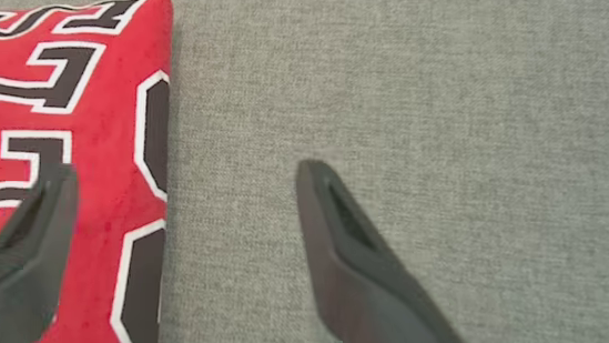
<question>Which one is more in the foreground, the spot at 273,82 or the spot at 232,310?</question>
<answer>the spot at 232,310</answer>
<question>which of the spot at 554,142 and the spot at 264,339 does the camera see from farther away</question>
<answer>the spot at 554,142</answer>
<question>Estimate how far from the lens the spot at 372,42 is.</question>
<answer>198 mm</answer>
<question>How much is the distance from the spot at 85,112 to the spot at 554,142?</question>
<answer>142 mm</answer>
